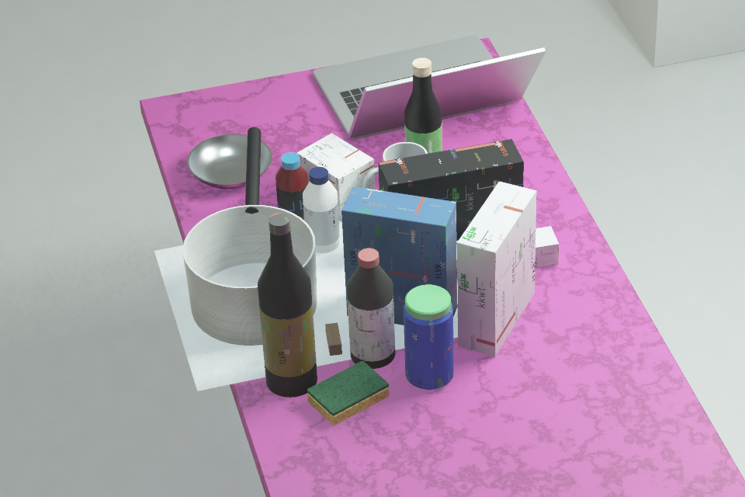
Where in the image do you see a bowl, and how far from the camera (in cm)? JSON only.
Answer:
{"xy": [224, 161], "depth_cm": 353.9}

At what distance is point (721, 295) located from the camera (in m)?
4.331

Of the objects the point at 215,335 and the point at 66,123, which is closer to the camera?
the point at 215,335

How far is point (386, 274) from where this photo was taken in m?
3.071

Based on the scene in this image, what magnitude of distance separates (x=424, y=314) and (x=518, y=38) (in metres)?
2.202

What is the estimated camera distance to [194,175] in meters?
3.466

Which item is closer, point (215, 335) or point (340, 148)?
point (215, 335)

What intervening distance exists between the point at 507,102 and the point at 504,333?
0.616 m

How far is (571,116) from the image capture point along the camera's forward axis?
4839 mm

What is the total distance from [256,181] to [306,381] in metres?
0.378

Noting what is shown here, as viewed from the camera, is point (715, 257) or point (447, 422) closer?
point (447, 422)

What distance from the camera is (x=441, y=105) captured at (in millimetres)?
3554

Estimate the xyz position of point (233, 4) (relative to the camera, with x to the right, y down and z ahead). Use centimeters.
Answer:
(-34.7, -60.7, 525.9)

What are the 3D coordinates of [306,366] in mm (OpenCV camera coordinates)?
(-95, 170, 3062)

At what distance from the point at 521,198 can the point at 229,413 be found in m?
1.180

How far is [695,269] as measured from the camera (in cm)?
440.0

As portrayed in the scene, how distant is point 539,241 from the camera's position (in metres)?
3.281

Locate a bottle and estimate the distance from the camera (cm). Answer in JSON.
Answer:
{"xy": [322, 210], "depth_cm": 329.2}

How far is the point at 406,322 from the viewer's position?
302.8 centimetres
